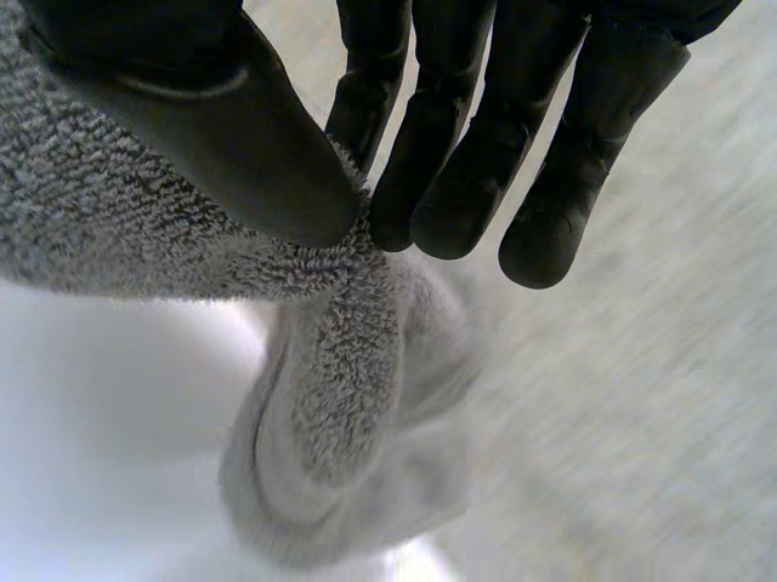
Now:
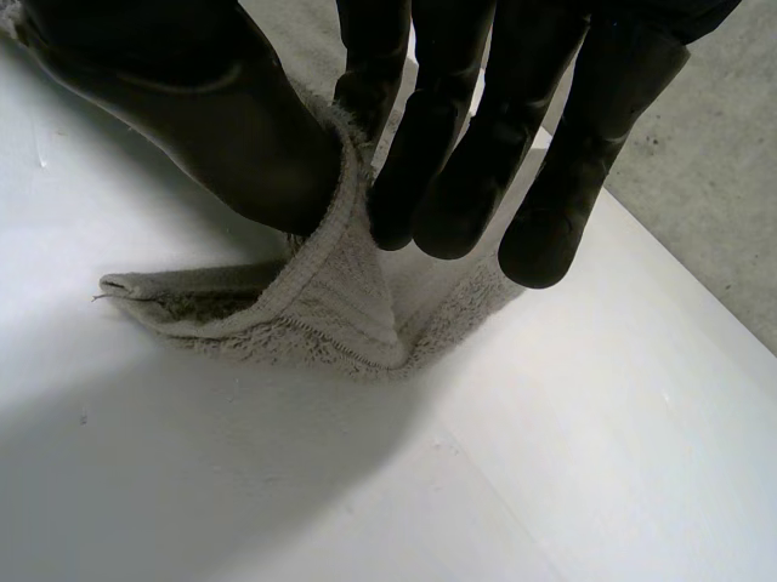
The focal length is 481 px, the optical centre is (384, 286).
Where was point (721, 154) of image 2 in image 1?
[478, 468]
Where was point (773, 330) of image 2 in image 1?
out of view
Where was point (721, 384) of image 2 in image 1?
out of view
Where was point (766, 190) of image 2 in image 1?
[516, 510]
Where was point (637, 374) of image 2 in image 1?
out of view
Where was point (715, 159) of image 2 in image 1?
[474, 472]
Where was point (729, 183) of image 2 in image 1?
[487, 497]
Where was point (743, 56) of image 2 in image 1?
[486, 384]
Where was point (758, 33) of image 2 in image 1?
[494, 368]
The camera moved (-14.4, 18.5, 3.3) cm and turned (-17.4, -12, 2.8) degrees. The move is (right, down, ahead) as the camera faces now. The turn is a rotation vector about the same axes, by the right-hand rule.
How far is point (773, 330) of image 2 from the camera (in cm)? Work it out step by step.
In image 1: out of view, so can't triangulate
Depth by eye: about 55.0 cm
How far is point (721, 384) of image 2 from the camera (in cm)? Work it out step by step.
In image 1: out of view, so can't triangulate
Depth by eye: about 44.4 cm
